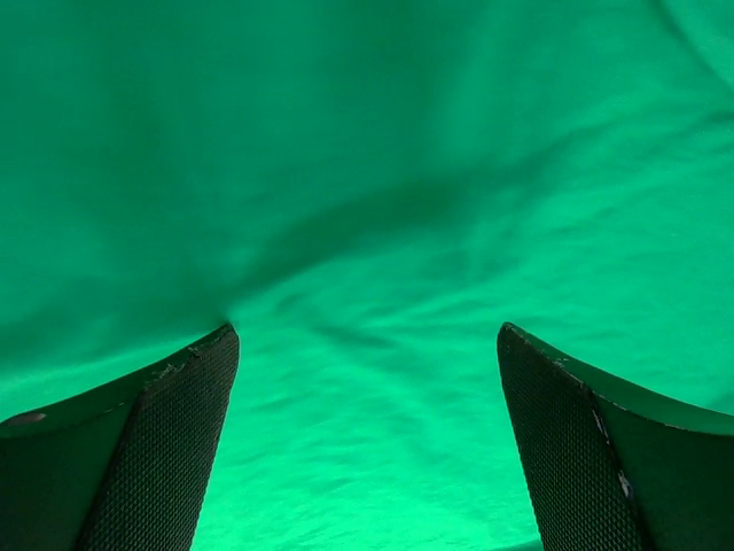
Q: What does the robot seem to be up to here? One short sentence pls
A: It seems to be handling or about to grasp a piece of green fabric.
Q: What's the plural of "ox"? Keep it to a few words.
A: It's "oxen"
Q: For this image, is the green t-shirt at (379, 172) less than 24 centimetres away from the camera?
A: yes
Q: Tell me how far into the scene point (209, 444) sits, measured from the camera. (in centimetres)
A: I'd estimate 12.3 centimetres.
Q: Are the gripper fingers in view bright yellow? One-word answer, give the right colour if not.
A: Black
Q: which is deeper point (345, 238) or point (298, 41)
A: That's point (345, 238).
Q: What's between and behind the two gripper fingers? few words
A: wrinkled green fabric
Q: What's the distance from my viewpoint to point (690, 476) (centimetres)?
A: 6.0 centimetres.
